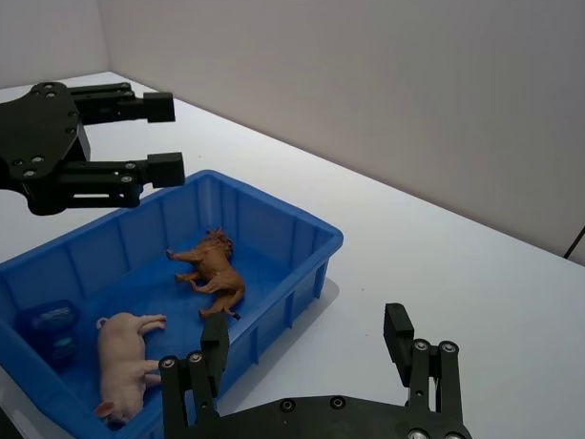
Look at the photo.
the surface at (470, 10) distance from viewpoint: 414 mm.
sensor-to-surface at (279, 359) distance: 314 mm.
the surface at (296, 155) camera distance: 614 mm.
